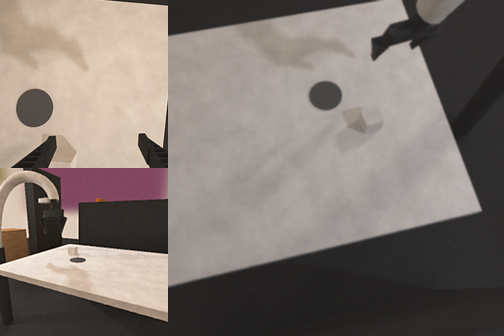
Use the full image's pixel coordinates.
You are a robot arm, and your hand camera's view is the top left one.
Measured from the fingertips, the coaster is 230 millimeters away.
